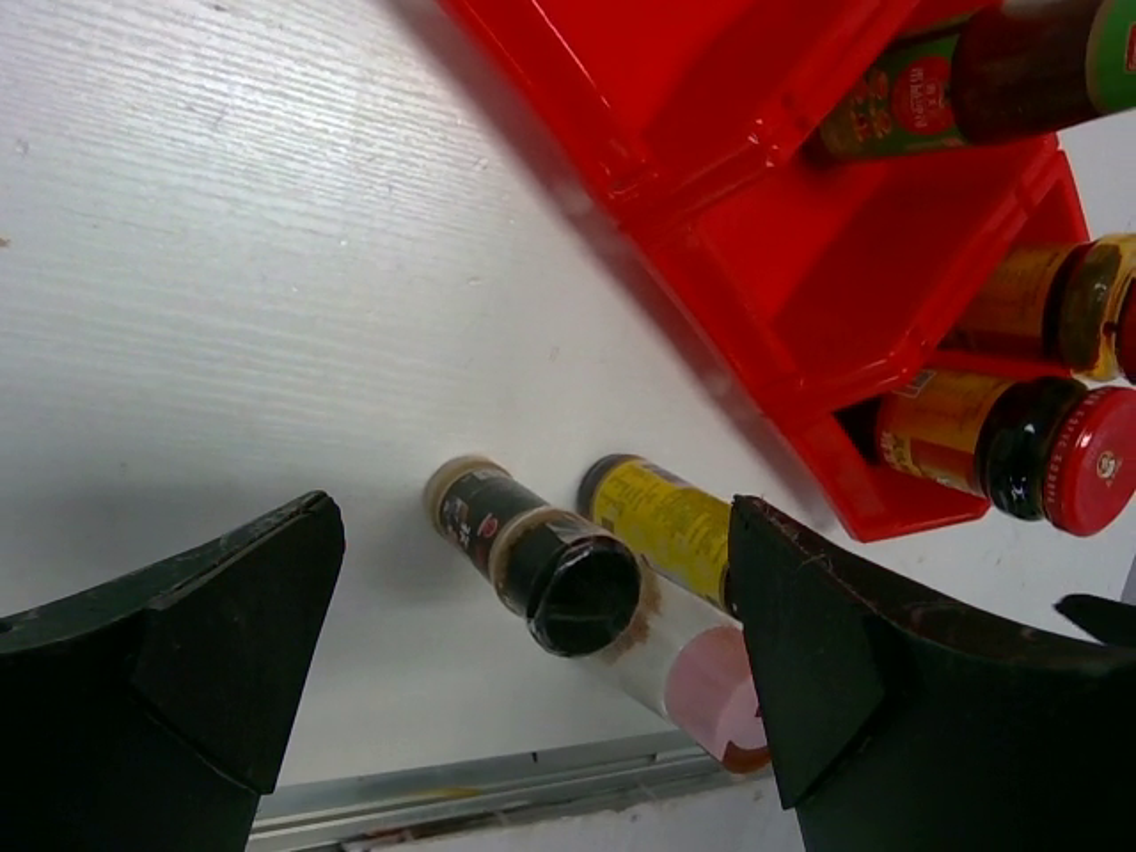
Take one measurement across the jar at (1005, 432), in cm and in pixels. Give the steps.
Physical size ≈ 5.9 cm
Edge pixels: (1001, 510), (1009, 379)
Size in pixels = √((1009 - 1001)² + (510 - 379)²) = 131 px
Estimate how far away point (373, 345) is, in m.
0.273
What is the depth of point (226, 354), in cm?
24.9
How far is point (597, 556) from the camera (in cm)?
21.5
